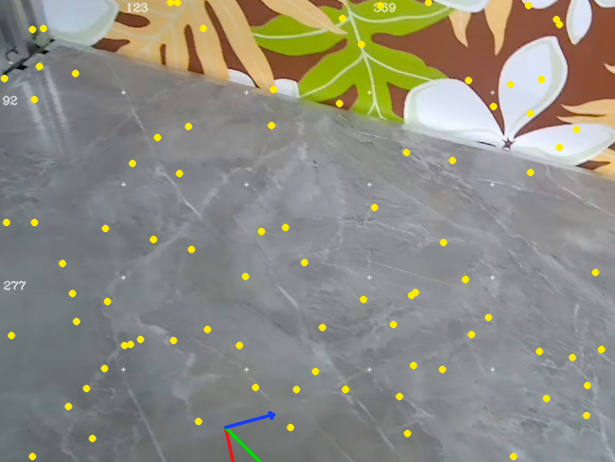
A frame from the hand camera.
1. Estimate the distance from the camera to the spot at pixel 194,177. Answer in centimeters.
42.2cm.
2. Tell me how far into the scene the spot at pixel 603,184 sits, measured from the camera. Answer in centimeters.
44.6cm.
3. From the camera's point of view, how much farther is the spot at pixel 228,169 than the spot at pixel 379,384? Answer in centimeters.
13.1cm.
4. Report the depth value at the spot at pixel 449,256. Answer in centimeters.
37.2cm.
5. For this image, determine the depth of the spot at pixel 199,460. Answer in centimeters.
27.6cm.
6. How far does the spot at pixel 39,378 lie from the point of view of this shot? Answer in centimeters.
30.9cm.
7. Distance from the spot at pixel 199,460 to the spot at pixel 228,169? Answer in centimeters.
21.8cm.
